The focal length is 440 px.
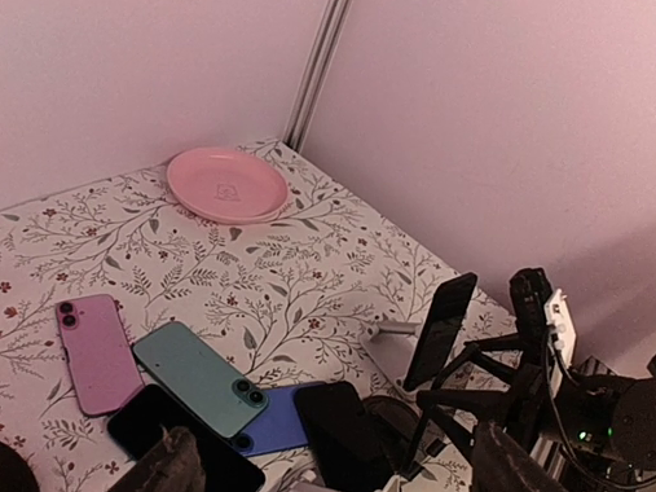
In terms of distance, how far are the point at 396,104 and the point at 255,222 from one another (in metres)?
0.33

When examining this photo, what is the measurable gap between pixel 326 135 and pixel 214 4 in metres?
0.38

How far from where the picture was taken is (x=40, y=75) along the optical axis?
17.29 inches

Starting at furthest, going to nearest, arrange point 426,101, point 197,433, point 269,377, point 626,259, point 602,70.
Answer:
point 426,101, point 626,259, point 602,70, point 269,377, point 197,433

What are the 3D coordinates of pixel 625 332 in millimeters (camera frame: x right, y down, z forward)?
(497, 149, 617)

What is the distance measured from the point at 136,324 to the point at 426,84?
1.916 ft

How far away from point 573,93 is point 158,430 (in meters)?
0.68

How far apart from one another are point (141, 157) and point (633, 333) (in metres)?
0.86

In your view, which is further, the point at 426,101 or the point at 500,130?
the point at 426,101

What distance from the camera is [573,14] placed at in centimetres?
51.7

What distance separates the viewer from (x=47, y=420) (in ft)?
1.11

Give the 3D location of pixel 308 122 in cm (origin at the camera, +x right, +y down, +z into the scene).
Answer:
(-4.1, -25.7, 89.5)

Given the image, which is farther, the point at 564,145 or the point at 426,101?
the point at 426,101

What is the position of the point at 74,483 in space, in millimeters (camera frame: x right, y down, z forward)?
(-221, 209, 305)

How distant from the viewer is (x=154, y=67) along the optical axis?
0.57 metres

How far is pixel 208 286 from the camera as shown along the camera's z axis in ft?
1.76

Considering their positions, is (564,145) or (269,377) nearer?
(269,377)

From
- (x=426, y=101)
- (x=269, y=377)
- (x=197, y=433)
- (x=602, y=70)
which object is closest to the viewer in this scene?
(x=197, y=433)

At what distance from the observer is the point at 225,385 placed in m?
0.43

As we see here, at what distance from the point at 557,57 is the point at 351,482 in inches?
24.59

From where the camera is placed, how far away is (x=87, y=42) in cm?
46.1

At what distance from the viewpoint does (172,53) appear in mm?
576

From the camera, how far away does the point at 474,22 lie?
2.028ft
